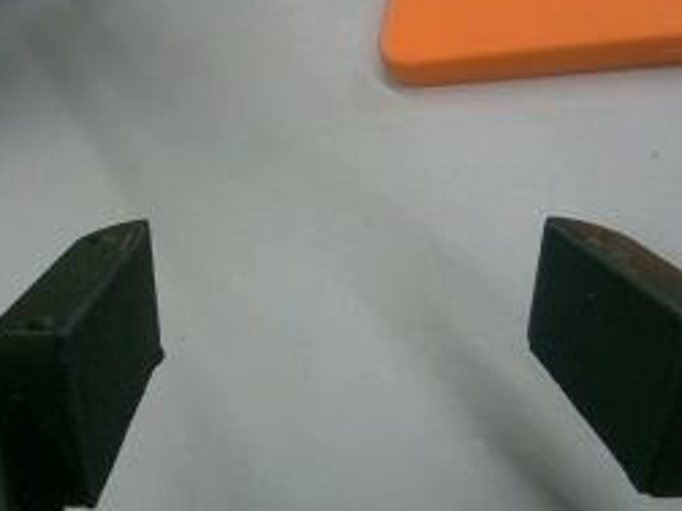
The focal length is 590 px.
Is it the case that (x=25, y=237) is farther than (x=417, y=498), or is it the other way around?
(x=25, y=237)

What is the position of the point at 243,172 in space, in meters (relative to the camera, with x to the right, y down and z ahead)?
(-0.035, -0.029, 0.208)

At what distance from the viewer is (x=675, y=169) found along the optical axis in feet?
0.52

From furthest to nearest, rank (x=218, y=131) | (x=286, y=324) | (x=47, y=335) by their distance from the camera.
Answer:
1. (x=218, y=131)
2. (x=286, y=324)
3. (x=47, y=335)

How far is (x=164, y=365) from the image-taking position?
7.07 inches

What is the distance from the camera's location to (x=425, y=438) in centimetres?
14.4

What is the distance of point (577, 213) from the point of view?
16.0 centimetres

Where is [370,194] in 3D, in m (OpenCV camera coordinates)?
(0.009, -0.019, 0.185)

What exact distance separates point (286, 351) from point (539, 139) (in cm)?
9.5

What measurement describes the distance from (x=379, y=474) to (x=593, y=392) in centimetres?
6.9

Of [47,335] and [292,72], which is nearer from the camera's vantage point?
[47,335]

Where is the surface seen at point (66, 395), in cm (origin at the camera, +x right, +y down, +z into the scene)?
(-3.3, 1.7, 6.8)

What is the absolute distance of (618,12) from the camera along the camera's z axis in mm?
174

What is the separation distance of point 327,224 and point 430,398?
6.4 centimetres

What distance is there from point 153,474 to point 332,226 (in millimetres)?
90

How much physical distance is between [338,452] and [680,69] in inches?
5.55

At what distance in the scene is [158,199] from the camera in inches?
8.50

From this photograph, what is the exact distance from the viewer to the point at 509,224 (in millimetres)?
165

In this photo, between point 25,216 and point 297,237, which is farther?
point 25,216

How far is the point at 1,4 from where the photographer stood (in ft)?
1.12

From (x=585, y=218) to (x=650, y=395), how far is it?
89 millimetres

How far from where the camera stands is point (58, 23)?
0.31m

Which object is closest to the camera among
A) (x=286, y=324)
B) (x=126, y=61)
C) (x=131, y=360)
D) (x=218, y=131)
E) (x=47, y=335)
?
(x=47, y=335)
